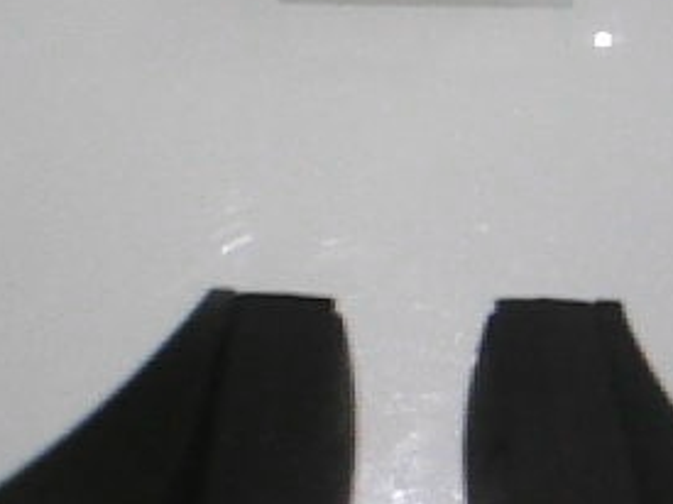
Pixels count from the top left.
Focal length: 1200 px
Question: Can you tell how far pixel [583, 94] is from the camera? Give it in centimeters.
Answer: 52.2 cm.

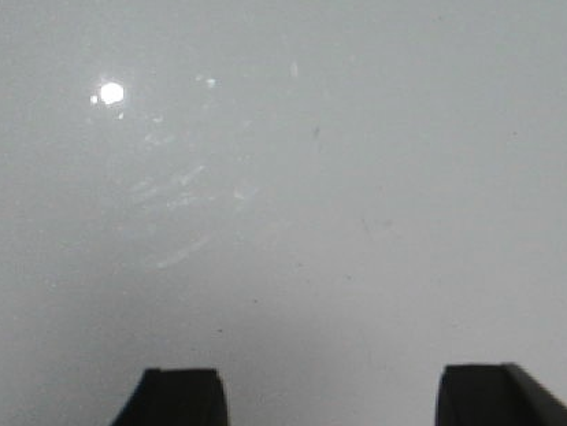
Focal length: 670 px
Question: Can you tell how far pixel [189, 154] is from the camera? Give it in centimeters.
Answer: 35.2 cm.

